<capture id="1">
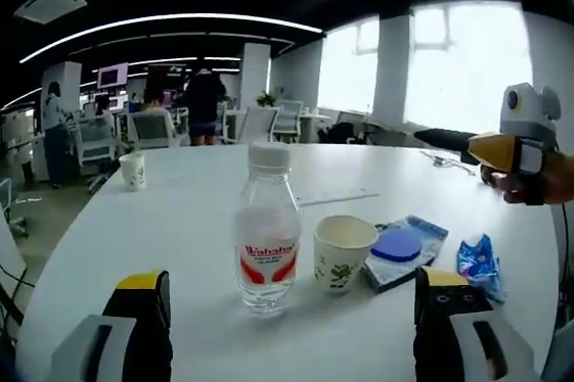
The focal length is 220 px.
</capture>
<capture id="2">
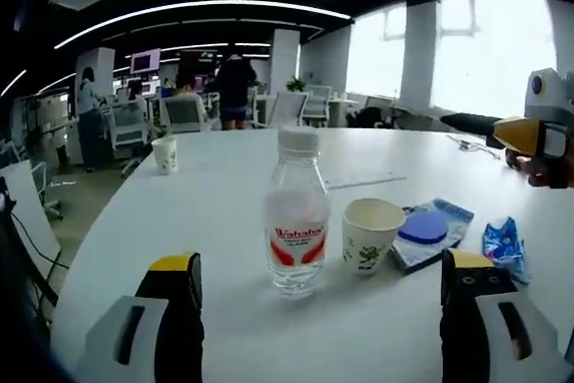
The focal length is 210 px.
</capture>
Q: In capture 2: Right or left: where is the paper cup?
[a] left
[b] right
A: [a]
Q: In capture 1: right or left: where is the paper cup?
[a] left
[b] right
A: [a]
